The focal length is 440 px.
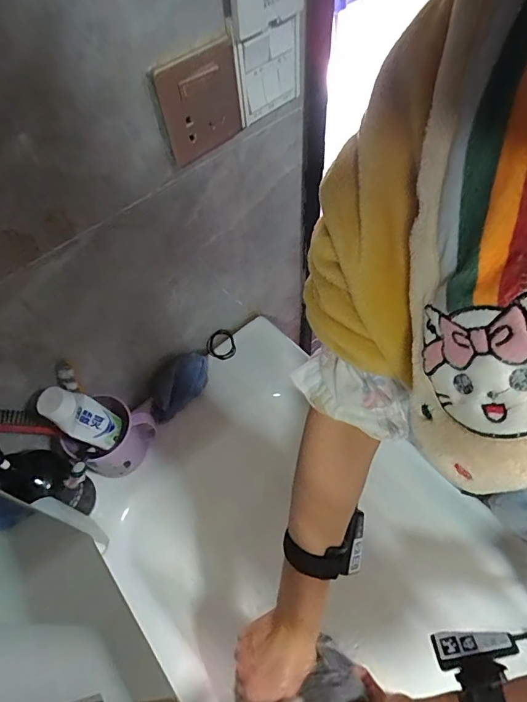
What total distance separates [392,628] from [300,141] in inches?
26.48

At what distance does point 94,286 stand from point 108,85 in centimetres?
19.1

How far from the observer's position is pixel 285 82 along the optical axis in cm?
45.9

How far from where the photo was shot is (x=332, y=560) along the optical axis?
425mm

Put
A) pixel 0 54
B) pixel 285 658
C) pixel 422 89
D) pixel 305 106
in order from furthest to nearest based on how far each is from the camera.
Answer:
pixel 305 106 > pixel 285 658 > pixel 0 54 > pixel 422 89

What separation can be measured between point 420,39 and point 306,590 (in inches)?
17.84

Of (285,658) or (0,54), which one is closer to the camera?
(0,54)

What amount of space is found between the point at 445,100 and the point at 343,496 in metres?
0.330

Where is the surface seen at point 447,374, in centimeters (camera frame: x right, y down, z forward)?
(9.2, 1.2, 21.8)

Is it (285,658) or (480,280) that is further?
(285,658)

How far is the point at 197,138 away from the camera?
0.424m

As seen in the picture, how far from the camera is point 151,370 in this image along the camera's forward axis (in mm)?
617

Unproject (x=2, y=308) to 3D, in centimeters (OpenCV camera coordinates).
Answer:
(-24.5, -4.0, 40.7)

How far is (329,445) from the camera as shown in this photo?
391mm

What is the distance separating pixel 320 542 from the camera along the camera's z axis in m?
0.415

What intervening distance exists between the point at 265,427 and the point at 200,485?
0.125 m

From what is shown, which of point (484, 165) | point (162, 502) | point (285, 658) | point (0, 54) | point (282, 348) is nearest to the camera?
point (484, 165)

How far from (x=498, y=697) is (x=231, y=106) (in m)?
0.568

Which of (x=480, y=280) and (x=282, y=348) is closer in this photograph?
(x=480, y=280)

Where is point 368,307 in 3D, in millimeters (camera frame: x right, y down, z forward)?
(60, -25, 249)

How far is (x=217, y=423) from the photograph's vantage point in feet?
2.063

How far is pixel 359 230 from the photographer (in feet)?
0.790

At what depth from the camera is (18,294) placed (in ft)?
1.340
